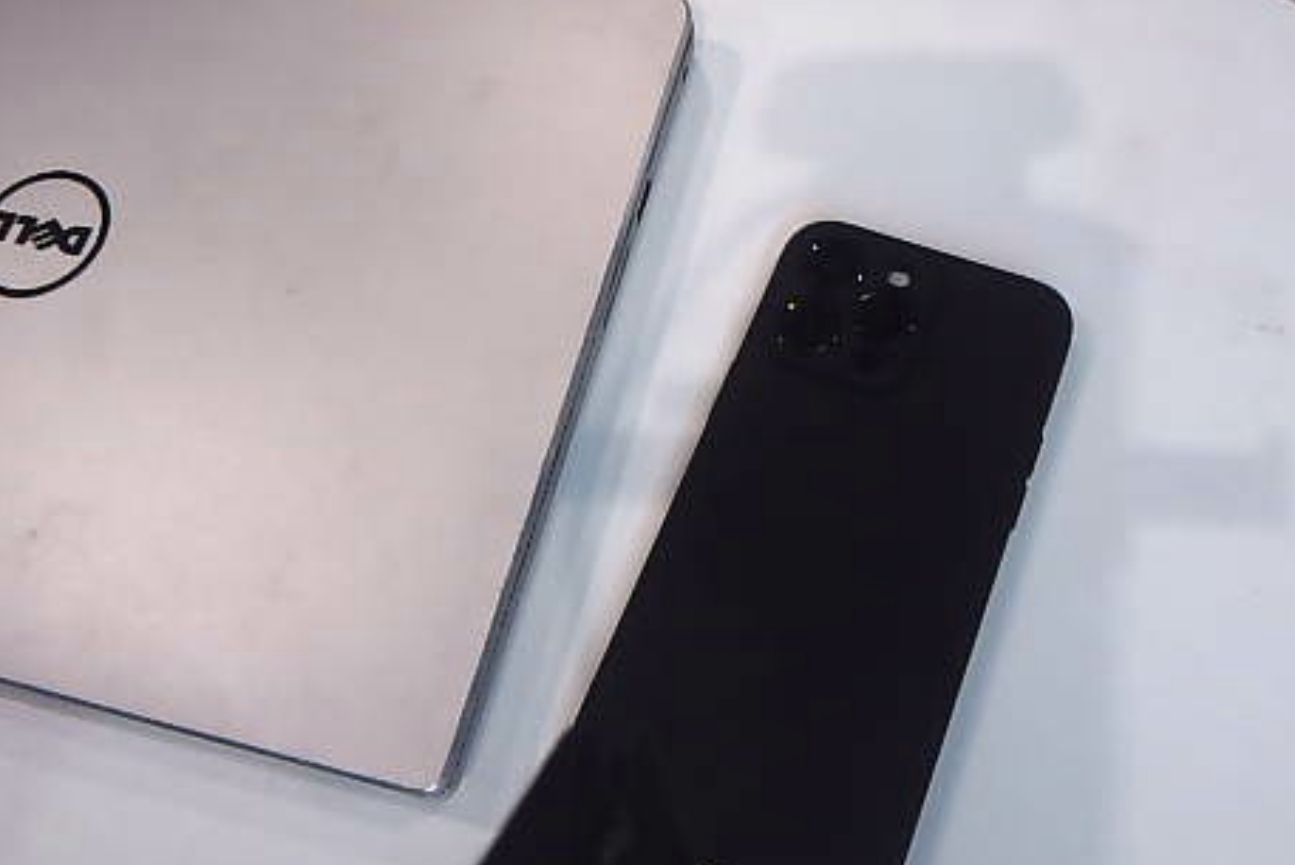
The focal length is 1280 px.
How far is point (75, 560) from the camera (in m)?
0.320
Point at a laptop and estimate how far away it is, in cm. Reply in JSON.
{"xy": [222, 233], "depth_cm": 35.8}
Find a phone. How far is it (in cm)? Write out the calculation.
Location: (783, 665)
Edge pixels: (669, 513), (981, 617)
Size in pixels = sqrt((981 - 669)^2 + (617 - 513)^2) = 329 px
Real size: about 7.9 cm
Distance = focal length * real size / size in pixels = 1280 * 7.9 / 329 = 30.7 cm
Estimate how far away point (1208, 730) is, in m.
0.296
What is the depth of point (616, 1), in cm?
38.2
